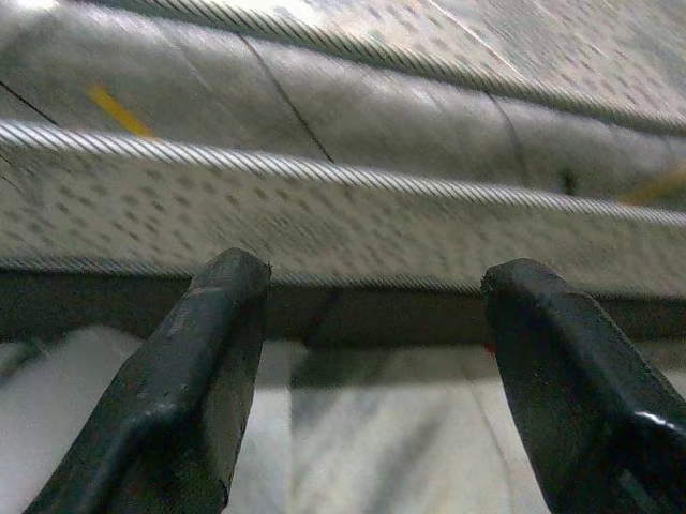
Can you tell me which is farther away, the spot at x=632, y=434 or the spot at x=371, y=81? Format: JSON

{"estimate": "spot at x=371, y=81"}

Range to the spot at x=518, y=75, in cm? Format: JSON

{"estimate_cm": 28.2}

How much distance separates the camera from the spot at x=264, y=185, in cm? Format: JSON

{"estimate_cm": 26.1}

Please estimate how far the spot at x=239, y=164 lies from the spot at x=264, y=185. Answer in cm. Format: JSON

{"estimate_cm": 2.1}

